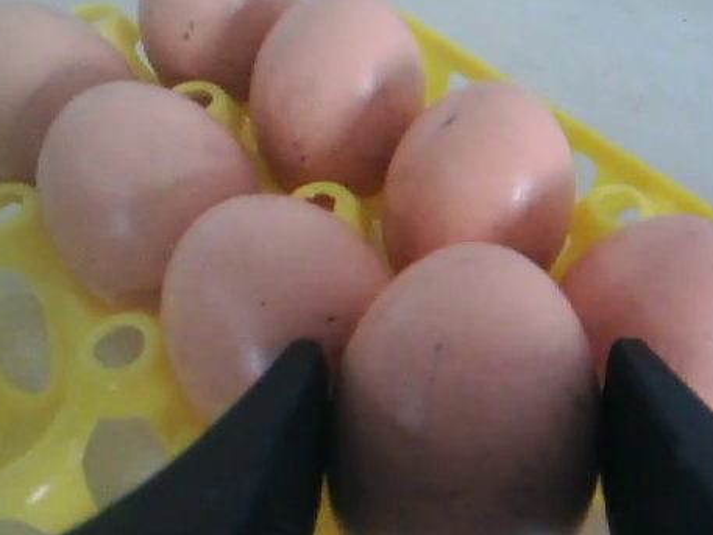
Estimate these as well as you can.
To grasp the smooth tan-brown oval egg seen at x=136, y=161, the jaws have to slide left.
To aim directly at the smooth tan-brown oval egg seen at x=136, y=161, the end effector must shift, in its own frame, up.
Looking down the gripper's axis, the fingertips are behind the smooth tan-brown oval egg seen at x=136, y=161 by 4.2 centimeters.
